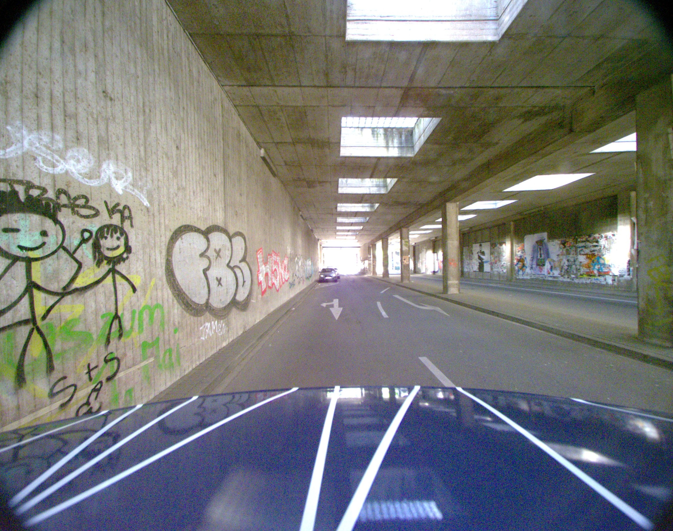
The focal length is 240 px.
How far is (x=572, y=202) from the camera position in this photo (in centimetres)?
1302

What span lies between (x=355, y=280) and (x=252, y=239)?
18398 mm

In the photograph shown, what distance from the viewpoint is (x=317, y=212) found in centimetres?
1456

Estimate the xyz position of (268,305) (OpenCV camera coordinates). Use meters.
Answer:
(-2.16, 1.16, 7.34)

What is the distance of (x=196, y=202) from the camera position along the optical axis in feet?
12.0

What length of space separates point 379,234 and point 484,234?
9613mm

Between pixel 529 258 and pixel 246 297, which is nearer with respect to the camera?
pixel 246 297

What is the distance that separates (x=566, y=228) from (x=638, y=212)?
12851 millimetres

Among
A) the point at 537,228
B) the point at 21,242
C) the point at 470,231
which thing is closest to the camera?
the point at 21,242

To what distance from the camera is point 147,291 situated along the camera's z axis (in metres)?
2.67

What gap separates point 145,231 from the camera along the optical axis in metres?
2.66

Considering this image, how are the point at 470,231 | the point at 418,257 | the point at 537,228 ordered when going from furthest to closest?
the point at 418,257, the point at 470,231, the point at 537,228

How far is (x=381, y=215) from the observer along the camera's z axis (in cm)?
1556

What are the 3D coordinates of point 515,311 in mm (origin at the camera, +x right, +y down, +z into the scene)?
(5404, 1329, 7188)

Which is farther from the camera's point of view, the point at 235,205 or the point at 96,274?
the point at 235,205

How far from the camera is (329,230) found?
2251 cm

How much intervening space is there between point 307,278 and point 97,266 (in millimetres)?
15544

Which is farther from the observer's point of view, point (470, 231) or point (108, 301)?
point (470, 231)

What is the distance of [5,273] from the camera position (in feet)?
5.03

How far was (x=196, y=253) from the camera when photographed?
3.64m

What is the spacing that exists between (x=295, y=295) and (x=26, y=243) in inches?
427

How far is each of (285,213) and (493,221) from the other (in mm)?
17766

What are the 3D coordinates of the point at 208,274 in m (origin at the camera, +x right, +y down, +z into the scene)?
(-2.18, 0.11, 3.98)
